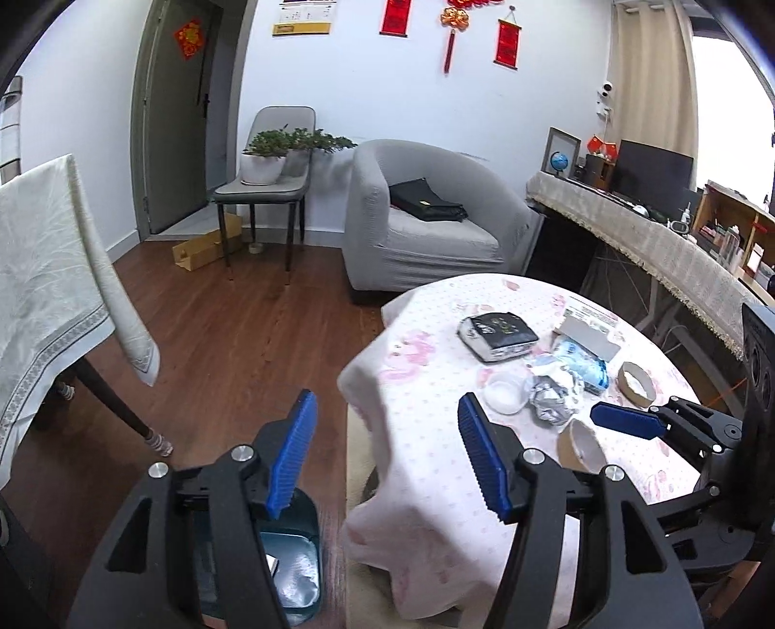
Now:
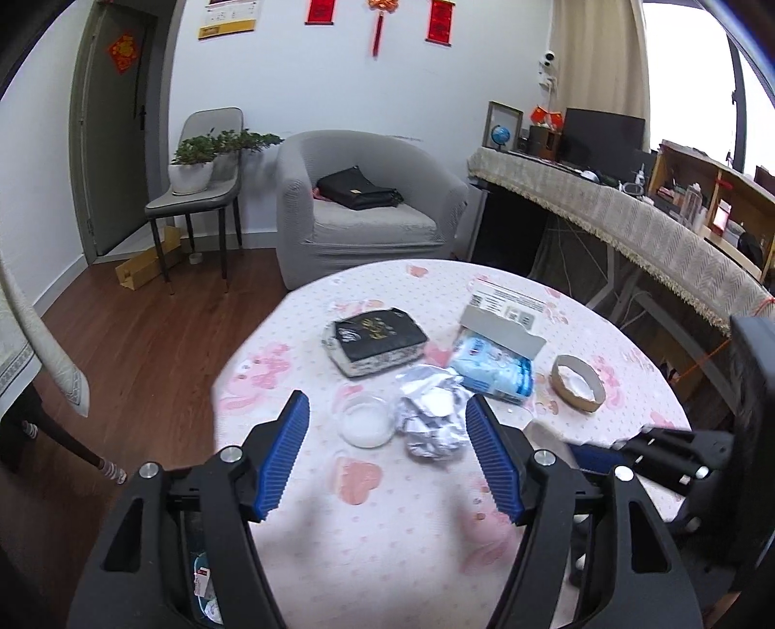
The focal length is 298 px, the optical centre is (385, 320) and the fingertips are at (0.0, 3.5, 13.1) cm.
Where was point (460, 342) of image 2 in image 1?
[558, 344]
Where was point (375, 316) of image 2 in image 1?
[498, 316]
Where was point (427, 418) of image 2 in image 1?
[559, 389]
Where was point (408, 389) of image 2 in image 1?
[537, 371]
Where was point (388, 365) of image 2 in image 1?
[512, 355]
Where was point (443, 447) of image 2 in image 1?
[565, 412]
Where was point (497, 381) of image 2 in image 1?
[586, 375]
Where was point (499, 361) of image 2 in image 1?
[587, 360]
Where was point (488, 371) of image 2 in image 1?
[581, 366]
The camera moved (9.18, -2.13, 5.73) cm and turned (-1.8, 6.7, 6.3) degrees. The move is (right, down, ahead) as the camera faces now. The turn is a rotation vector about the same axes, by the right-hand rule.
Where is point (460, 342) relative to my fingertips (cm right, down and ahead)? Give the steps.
In image 1: (558, 344)
Lens distortion: too large to triangulate
Depth by eye ≈ 24.9 cm
Right of the camera ≈ 6.5 cm
Down from the camera ≈ 1.9 cm
From the fingertips = (right, down, depth) - fingertips = (6.5, 1.9, 24.9) - (0.0, 3.5, 13.1) = (6.5, -1.6, 11.8) cm
Would closing now pinch that exact spot? no
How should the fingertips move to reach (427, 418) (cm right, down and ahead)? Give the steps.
In image 1: (559, 389)
Lens distortion: too large to triangulate
Depth by eye ≈ 15.8 cm
Right of the camera ≈ 2.3 cm
Down from the camera ≈ 5.4 cm
From the fingertips = (right, down, depth) - fingertips = (2.3, 5.4, 15.8) - (0.0, 3.5, 13.1) = (2.3, 1.9, 2.7) cm
Would closing now pinch that exact spot? no
